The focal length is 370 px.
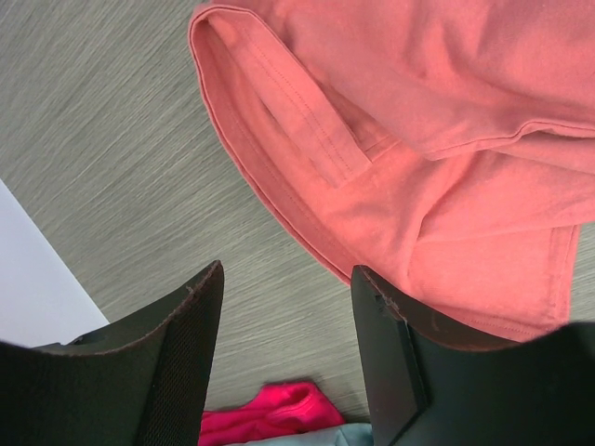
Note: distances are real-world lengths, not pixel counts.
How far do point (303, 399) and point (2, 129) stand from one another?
0.392 m

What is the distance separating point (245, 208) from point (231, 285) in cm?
7.9

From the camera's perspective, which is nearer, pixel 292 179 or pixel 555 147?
pixel 555 147

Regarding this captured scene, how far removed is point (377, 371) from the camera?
0.106m

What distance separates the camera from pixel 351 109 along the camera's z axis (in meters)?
0.243

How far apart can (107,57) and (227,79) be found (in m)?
0.114

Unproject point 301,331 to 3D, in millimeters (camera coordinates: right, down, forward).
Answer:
(3, 96, 329)

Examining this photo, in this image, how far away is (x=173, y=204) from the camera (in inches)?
12.73

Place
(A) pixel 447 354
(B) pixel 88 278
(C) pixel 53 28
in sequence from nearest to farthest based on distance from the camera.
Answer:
(A) pixel 447 354
(C) pixel 53 28
(B) pixel 88 278

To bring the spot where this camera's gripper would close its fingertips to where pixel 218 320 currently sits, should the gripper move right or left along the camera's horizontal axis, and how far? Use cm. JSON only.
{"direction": "left", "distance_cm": 2.8}

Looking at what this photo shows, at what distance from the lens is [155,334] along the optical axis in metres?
0.079

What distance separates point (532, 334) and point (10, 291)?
50.4 centimetres

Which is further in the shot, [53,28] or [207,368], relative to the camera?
[53,28]

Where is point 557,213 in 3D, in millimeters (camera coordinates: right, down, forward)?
(163, -7, 227)

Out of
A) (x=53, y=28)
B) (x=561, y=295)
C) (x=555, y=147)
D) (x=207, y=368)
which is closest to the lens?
(x=207, y=368)

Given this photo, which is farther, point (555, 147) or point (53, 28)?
point (53, 28)

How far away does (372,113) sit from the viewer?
0.219m

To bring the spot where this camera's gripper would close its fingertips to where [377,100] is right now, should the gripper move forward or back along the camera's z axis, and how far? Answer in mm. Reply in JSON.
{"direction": "forward", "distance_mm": 66}

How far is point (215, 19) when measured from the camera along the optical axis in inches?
8.90

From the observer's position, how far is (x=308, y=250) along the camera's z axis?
10.58 inches

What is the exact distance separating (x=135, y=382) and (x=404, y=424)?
0.059 meters

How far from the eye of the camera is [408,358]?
0.080 metres

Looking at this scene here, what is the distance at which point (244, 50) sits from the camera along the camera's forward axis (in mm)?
236

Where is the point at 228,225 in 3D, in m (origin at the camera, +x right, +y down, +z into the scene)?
(-0.060, 0.000, 0.313)

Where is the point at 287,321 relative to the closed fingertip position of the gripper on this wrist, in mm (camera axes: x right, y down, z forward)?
(-6, 68, 180)

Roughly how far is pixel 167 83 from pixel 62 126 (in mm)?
126

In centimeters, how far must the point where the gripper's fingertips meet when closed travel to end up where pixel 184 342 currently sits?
6.2
